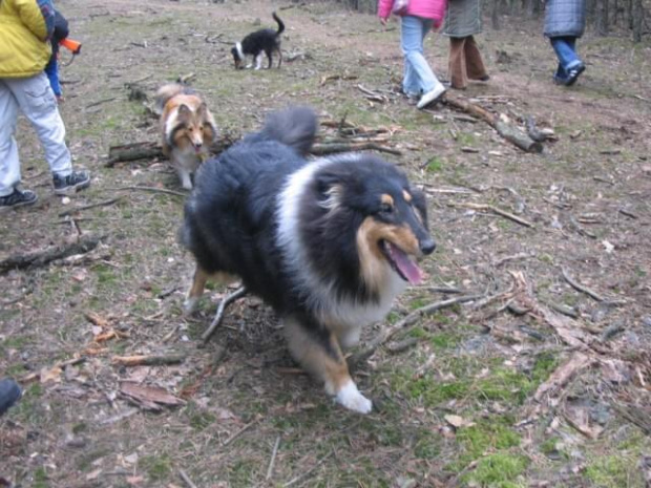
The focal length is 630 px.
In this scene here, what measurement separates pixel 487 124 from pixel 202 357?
538 cm

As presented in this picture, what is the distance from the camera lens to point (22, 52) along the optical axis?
5.36 m

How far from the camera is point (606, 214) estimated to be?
5.96 meters

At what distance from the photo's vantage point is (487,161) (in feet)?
23.0

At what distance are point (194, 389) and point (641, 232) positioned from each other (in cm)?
422

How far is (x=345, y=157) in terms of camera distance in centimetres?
345

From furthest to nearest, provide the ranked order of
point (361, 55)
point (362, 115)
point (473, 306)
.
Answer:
point (361, 55) > point (362, 115) > point (473, 306)

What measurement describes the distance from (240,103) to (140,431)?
6.21 m

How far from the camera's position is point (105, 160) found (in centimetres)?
700

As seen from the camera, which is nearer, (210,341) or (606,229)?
(210,341)

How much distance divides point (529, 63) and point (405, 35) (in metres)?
4.97

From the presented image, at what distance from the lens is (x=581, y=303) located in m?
4.57

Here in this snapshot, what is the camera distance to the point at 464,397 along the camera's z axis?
12.2 ft

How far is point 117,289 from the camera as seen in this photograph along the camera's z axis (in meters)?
4.70

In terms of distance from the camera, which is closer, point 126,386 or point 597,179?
point 126,386

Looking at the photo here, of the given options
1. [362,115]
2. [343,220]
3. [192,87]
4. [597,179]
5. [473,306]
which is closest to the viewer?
[343,220]

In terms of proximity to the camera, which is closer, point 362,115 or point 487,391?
point 487,391

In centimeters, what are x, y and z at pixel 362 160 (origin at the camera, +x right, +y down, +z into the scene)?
(20, -45, 336)

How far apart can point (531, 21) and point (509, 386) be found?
59.1 feet

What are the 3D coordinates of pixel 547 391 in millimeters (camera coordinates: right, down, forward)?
(1296, 864, 3652)

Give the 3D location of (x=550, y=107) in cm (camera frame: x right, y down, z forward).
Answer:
(318, -193, 884)

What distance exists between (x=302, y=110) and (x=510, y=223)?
2.36m

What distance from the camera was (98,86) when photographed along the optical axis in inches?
398
